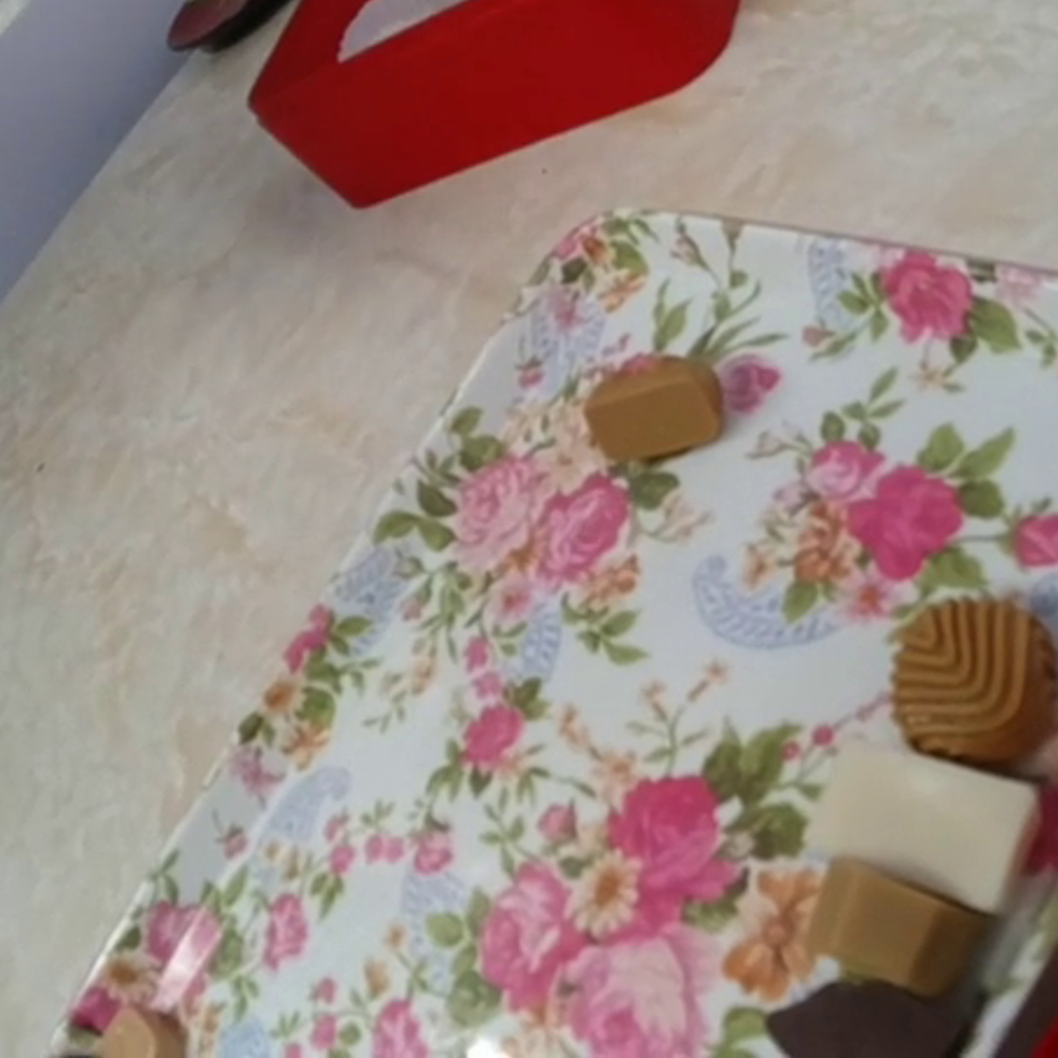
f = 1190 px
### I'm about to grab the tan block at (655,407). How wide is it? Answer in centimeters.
2.3 centimeters

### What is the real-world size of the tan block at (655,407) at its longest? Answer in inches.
1.3 inches

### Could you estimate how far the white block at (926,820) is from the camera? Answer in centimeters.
18.7 centimeters

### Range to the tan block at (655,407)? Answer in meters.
0.274 meters

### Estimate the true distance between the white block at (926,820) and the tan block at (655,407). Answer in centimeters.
12.2 centimeters

